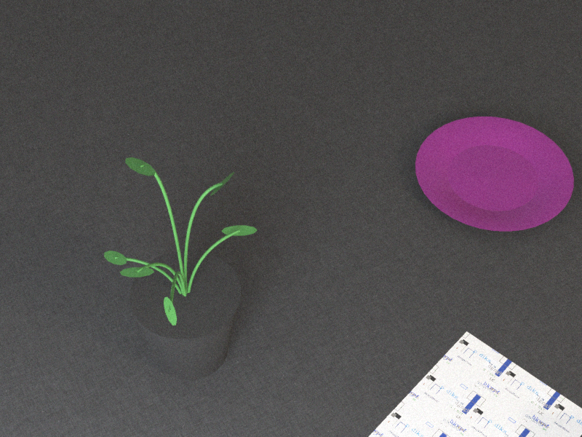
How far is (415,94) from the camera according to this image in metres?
1.83

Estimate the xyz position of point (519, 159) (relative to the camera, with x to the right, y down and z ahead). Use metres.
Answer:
(0.374, -0.097, 1.725)

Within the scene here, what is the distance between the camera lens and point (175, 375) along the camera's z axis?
4.737 ft

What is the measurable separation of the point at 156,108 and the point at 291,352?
54.5 cm

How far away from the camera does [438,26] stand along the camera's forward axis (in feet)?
6.40

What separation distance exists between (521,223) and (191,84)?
24.54 inches

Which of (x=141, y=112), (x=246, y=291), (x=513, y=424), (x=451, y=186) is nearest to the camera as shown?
(x=513, y=424)

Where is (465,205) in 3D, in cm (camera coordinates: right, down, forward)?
(27.5, -2.0, 165.4)

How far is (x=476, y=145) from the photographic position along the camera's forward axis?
5.724ft

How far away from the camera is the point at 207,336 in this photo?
134.7 cm

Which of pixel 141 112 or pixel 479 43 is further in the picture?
pixel 479 43

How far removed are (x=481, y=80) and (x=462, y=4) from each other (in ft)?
0.70

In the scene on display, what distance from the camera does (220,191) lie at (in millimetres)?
1679

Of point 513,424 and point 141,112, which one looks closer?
point 513,424

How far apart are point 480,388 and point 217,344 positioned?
1.209 ft

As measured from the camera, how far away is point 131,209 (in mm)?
1652

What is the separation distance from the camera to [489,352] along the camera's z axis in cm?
148.2
